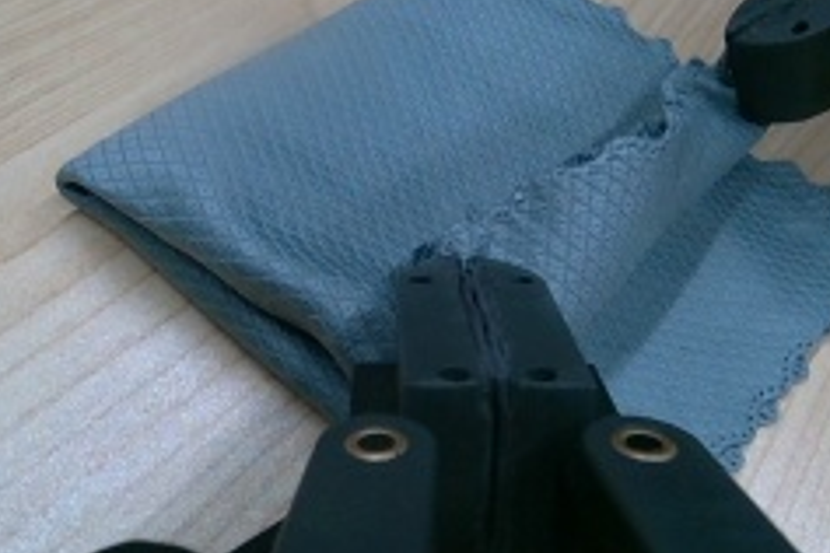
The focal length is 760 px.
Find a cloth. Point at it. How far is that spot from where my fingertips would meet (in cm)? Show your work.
Where the fingertips would meet: pixel (454, 331), depth ≈ 11.4 cm
Cloth: pixel (467, 124), depth ≈ 15.5 cm
Ahead = object depth - fingertip depth = 15.5 - 11.4 = 4.1 cm
Right of the fingertips ≈ 0.6 cm
Down from the fingertips ≈ -3.9 cm
Distance = sqrt(ahead^2 + right^2 + down^2) = sqrt(4.1^2 + 0.6^2 + (-3.9)^2) = 5.7 cm
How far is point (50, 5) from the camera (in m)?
0.172
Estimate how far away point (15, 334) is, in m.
0.125
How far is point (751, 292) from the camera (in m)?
0.154
